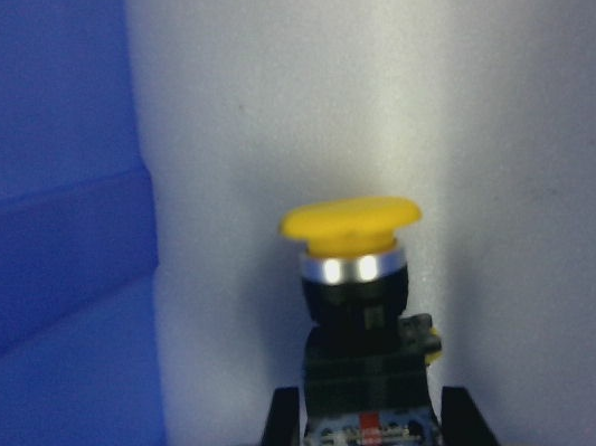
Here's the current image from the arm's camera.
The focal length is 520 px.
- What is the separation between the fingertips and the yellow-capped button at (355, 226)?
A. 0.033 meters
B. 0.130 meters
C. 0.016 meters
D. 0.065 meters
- D
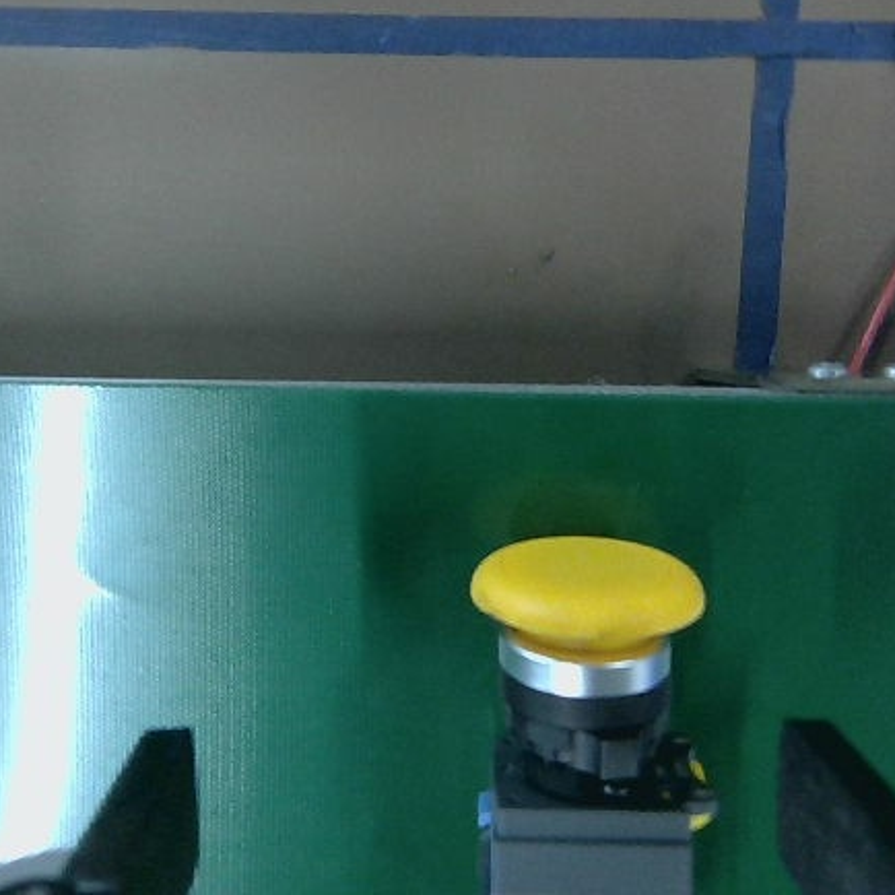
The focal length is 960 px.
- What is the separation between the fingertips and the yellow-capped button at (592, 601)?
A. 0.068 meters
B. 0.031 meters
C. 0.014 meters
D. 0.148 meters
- B
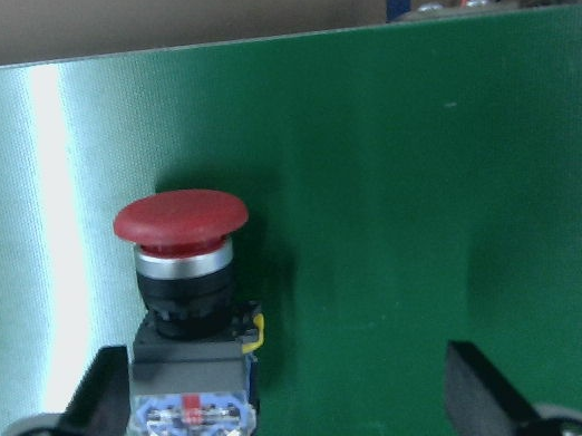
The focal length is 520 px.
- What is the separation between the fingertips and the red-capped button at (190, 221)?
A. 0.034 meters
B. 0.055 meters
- B
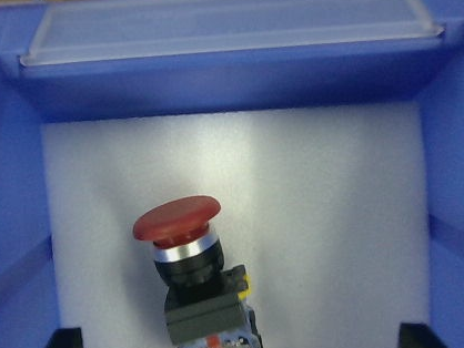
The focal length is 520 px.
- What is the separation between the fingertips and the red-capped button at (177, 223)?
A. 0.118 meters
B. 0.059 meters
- B
